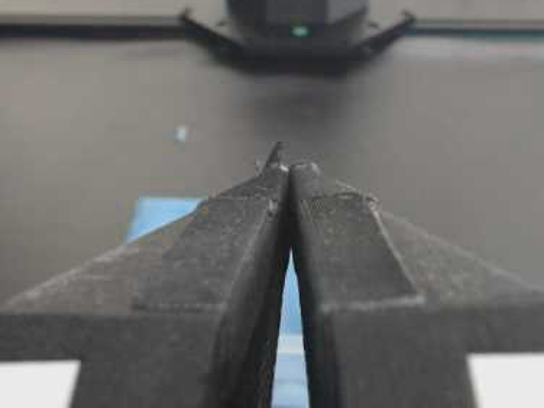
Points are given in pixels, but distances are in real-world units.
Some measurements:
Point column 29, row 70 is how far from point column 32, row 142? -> roughly 10.8 cm
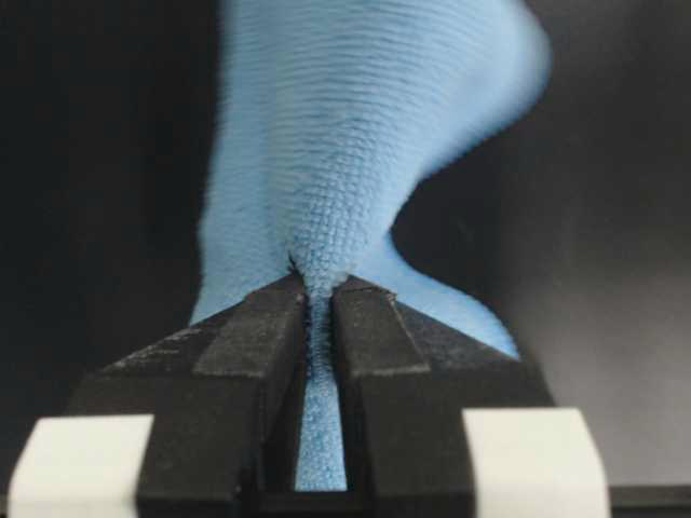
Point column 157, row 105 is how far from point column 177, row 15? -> roughly 3.0 cm
